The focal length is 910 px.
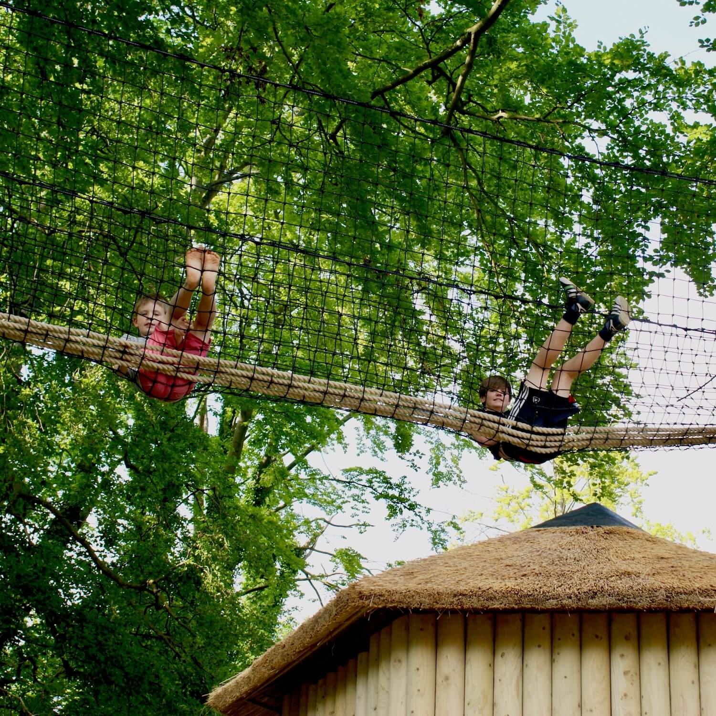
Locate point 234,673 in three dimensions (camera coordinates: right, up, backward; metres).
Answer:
(-1.38, -3.50, -10.15)

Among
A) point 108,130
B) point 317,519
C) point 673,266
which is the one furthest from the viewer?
point 317,519

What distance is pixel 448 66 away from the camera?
11.0 metres

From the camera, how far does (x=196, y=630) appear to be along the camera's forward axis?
10.2m

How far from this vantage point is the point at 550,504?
2255 centimetres

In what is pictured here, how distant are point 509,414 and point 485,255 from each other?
5210mm

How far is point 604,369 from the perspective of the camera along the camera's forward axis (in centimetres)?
958

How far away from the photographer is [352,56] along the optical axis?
1005 cm

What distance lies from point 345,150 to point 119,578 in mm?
5359

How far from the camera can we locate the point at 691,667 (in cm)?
489

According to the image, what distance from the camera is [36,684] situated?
9.62 metres

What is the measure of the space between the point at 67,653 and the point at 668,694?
701 centimetres

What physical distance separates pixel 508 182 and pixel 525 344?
7.91ft

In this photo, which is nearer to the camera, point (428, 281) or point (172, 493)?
point (428, 281)

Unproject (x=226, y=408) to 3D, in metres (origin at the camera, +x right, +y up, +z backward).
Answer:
(-2.01, -0.78, -14.02)

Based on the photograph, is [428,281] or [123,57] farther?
[123,57]

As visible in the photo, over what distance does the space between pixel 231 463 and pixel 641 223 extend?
5.99 meters

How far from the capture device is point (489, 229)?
987 cm

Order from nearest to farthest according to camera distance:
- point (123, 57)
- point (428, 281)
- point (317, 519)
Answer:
point (428, 281) → point (123, 57) → point (317, 519)

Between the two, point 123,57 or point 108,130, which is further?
point 108,130

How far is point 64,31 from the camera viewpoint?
8.07 m

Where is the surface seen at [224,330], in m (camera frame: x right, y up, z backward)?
(-0.88, 0.18, -6.00)

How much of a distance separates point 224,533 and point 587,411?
17.1 feet
